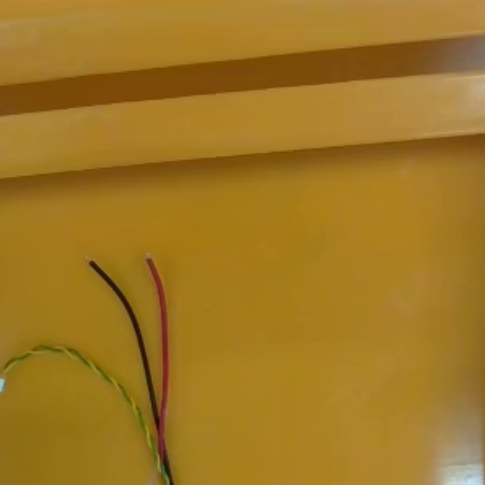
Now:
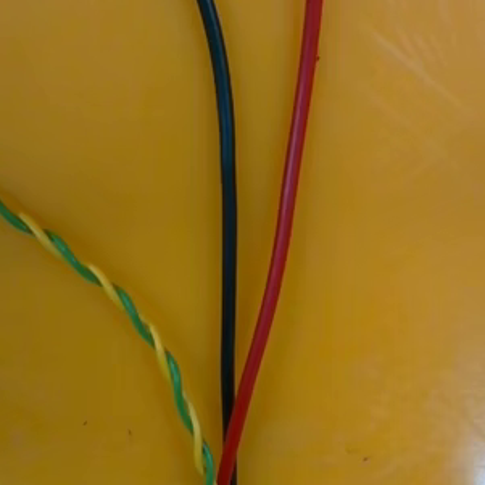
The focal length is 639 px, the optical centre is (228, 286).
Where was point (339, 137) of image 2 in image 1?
[217, 334]
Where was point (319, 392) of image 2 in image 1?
[217, 415]
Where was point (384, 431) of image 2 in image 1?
[241, 429]
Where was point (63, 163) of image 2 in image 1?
[127, 344]
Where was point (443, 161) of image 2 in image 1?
[252, 340]
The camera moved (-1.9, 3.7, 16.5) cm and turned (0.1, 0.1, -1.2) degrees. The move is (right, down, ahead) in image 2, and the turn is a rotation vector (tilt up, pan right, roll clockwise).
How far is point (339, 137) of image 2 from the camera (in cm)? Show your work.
In image 1: (217, 334)
Lens distortion: small
With the camera's turn undone = (217, 334) rotated by (-0.1, -0.1, 1.2) degrees = (215, 335)
Shift in y = 335 - 137 = 198 px
Pixels from centre = 335 - 286 = 49 px
Depth = (focal length * move down - pixels from centre * move ahead) / shift = (639 * 3.7 - 49 * 16.5) / 198 = (2364.3 - 808.5) / 198 = 1555.8 / 198 = 7.9 cm
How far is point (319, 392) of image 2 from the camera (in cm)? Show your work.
In image 1: (217, 415)
Lens distortion: small
With the camera's turn undone = (217, 415) rotated by (-0.1, -0.1, 1.2) degrees = (213, 416)
Shift in x = 213 - 319 = -106 px
Pixels from centre = 213 - 228 = -15 px
Depth = (focal length * move right - pixels from centre * move ahead) / shift = (639 * (-1.9) - (-15) * 16.5) / (-106) = (-1214.1 - (-247.5)) / (-106) = -966.6 / (-106) = 9.1 cm
